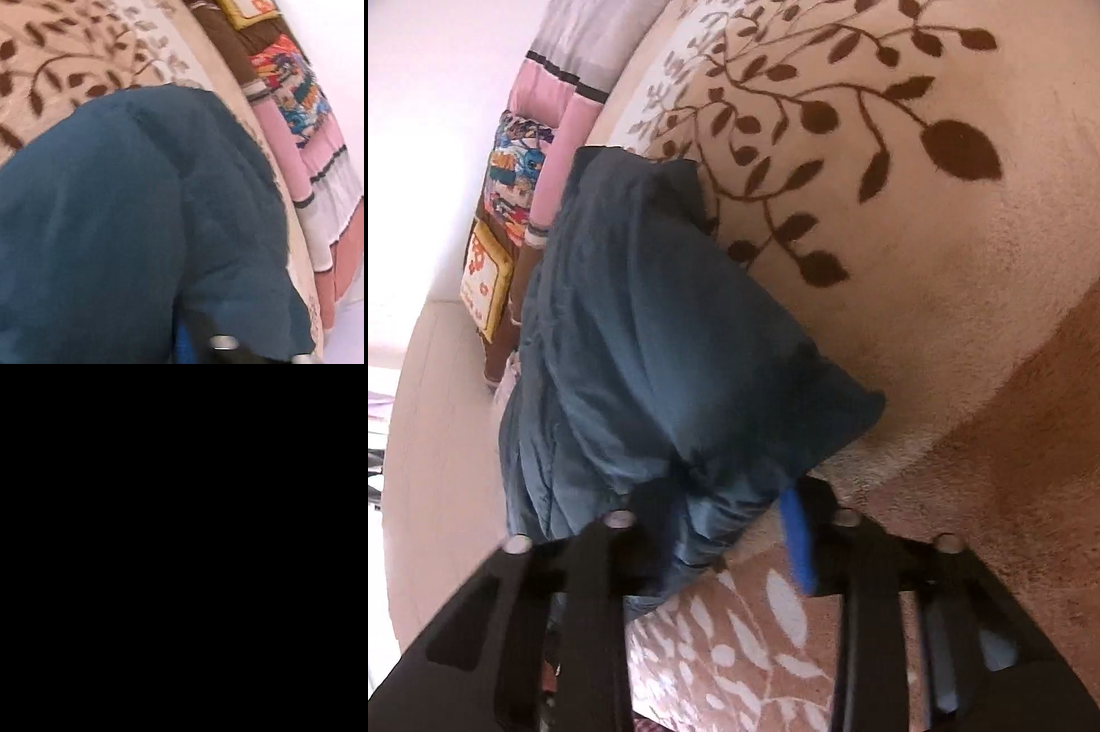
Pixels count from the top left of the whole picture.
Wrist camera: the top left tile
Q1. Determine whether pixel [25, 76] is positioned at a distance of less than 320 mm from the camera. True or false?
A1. True.

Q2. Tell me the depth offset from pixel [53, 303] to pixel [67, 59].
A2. From the camera, pixel [67, 59] is more distant than pixel [53, 303] by 139 mm.

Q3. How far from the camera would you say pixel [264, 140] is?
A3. The z-distance from the camera to pixel [264, 140] is 821 mm.

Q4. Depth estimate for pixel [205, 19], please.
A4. The z-distance from the camera to pixel [205, 19] is 786 mm.

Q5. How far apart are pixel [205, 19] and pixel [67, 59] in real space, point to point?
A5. A string stretched from pixel [205, 19] to pixel [67, 59] would measure 736 mm.

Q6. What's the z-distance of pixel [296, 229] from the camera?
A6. Looking through the camera, pixel [296, 229] is about 849 mm away.

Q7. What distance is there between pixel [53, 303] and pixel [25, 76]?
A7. The distance of pixel [53, 303] from pixel [25, 76] is about 161 mm.

